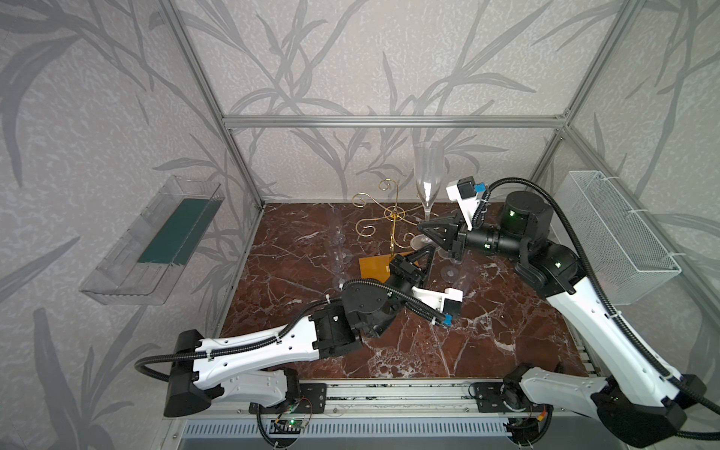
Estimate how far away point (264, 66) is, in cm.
85.0
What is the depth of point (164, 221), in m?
0.73
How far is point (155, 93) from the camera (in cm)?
70.8
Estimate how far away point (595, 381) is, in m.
0.50
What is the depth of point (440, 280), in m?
0.99
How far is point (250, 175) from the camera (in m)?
1.14
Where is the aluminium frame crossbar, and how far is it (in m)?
(548, 120), 0.960 m
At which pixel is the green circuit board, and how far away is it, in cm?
(297, 423), 71.5 cm
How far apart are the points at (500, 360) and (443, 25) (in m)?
0.98
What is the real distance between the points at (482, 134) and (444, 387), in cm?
87.0
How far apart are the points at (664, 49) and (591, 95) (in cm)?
21.5
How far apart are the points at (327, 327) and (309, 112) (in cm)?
77.4
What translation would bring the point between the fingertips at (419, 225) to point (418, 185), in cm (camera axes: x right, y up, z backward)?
-0.8, 7.7, 5.1
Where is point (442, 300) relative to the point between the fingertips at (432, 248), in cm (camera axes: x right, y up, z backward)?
0.3, -8.4, 8.2
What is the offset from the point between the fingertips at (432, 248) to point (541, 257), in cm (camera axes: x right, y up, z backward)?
15.4, -0.4, 12.1
